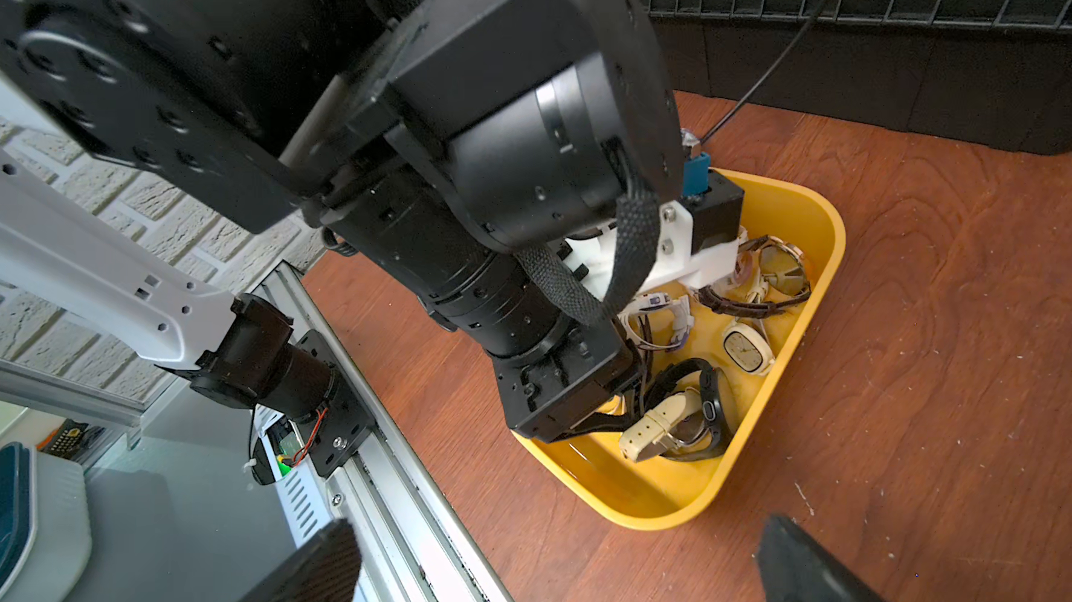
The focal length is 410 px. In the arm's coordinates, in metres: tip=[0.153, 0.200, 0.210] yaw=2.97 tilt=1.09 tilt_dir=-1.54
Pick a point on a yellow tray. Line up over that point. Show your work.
Yellow tray: pixel (654, 493)
Going straight down, the gripper lands at: (683, 580)
Offset right in the picture ≈ -0.011 m
Offset up in the picture ≈ 0.049 m
Picture right, in the arm's axes = (cos(yaw), sin(yaw)) = (cos(2.97), sin(2.97)) = (-0.985, 0.171)
Picture up, in the arm's axes = (-sin(yaw), cos(yaw)) = (-0.171, -0.985)
Move = offset right * picture right + offset up * picture up = -0.011 * (-0.985, 0.171) + 0.049 * (-0.171, -0.985) = (0.002, -0.050) m
New position = tip + move = (0.153, 0.200) + (0.002, -0.050) = (0.155, 0.150) m
Distance to move = sqrt(0.002^2 + (-0.050)^2) = 0.050 m
Already lined up (within 0.02 m)? 0.050 >= 0.02, so no
